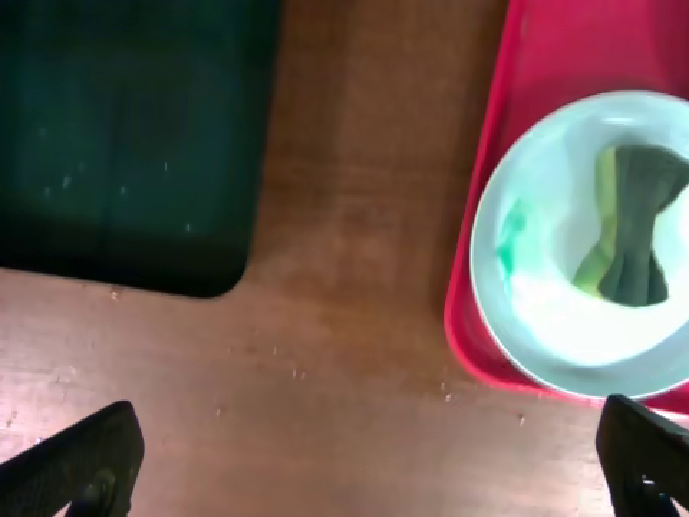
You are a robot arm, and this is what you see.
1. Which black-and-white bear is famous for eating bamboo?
The giant panda
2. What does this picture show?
A brown wooden-looking surface holds a dark green tray on the left and a pinkish-red tray on the right, with a pale round dish on the red tray holding a dark and light green item, and black gripper fingers at the bottom corners.
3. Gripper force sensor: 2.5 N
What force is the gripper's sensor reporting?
2.5 N
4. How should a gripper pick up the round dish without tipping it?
Grip the rim and keep it level
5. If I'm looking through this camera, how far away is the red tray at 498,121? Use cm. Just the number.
28.7
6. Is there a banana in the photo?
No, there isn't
